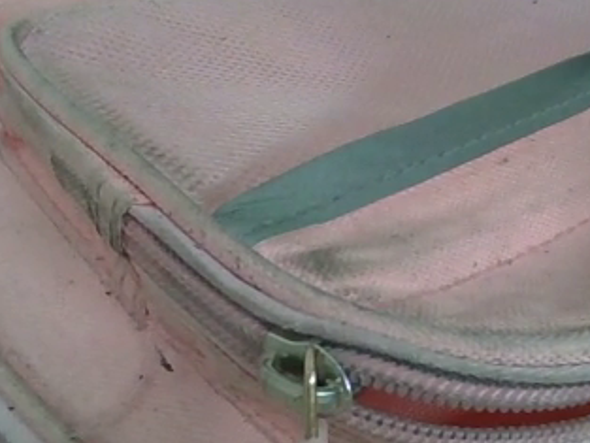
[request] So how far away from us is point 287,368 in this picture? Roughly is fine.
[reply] ~10 centimeters
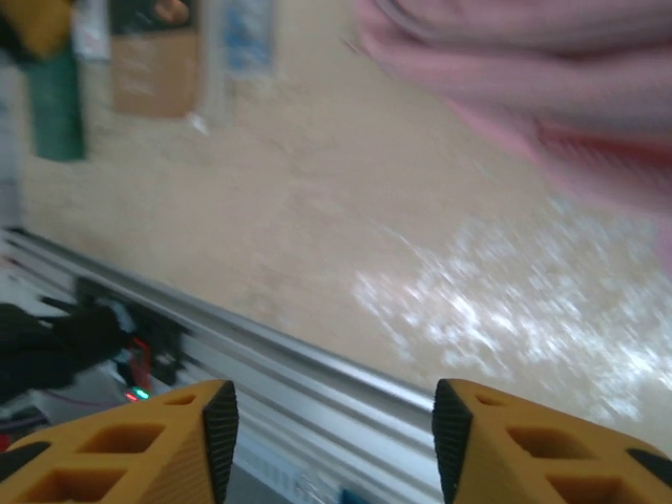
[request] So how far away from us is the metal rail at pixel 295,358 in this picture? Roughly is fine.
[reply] ~33 centimeters
